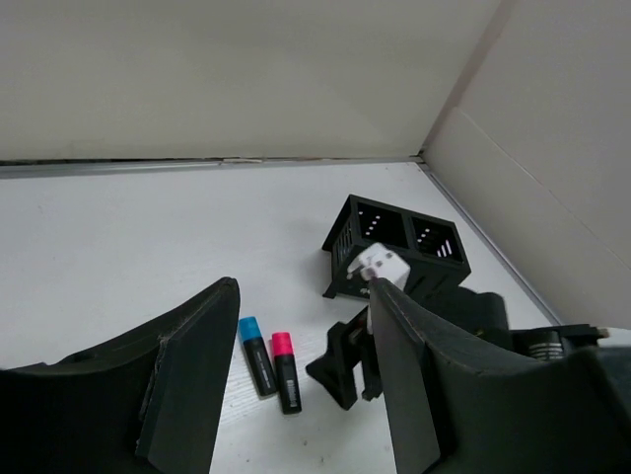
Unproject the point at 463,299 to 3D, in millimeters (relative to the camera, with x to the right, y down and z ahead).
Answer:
(117, 46, 310)

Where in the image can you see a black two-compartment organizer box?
[396,247]

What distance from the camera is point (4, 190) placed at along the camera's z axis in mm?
545

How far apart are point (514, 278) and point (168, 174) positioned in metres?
0.72

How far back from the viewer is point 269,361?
495 mm

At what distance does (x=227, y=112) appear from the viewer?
69.1cm

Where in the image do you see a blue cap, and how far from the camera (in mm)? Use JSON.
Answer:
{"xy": [249, 329], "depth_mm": 511}

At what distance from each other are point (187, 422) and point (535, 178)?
87.8cm

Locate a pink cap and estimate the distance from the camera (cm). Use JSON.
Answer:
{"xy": [282, 344], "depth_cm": 51.0}

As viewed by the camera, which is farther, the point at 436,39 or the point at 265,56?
the point at 436,39

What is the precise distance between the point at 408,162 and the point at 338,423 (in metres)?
0.68

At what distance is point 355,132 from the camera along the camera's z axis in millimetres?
876

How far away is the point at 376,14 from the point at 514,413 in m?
0.77

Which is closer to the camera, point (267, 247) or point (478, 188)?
point (267, 247)

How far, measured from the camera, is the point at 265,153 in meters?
0.80

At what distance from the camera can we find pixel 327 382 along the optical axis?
43.3 centimetres

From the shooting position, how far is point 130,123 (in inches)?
24.66

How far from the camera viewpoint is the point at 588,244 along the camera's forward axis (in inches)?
29.01

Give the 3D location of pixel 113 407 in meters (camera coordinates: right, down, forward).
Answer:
(-0.033, 0.026, 0.061)

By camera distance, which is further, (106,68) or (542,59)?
(542,59)
